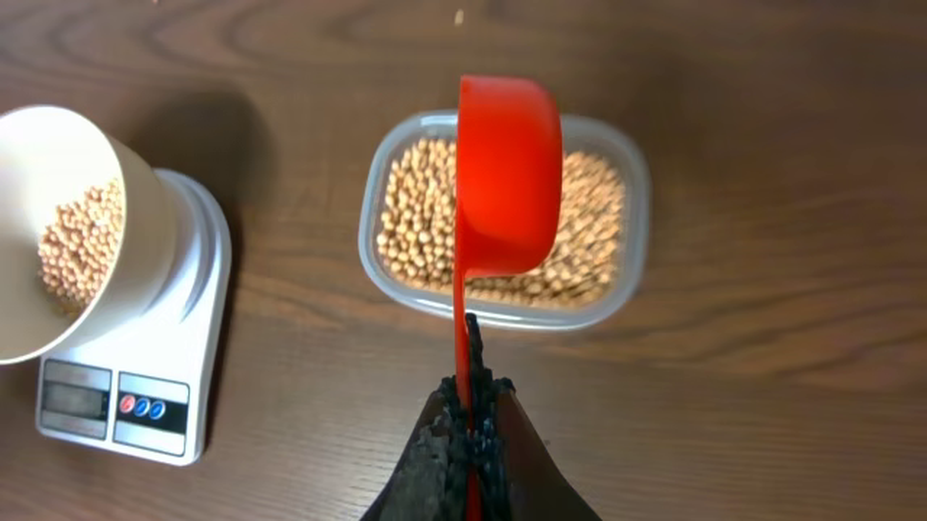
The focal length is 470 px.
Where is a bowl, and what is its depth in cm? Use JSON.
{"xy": [63, 158], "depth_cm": 34.7}
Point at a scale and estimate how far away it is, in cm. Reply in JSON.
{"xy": [123, 384], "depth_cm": 36.1}
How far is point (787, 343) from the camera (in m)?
0.285
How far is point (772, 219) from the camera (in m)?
0.298
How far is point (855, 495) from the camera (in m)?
0.265
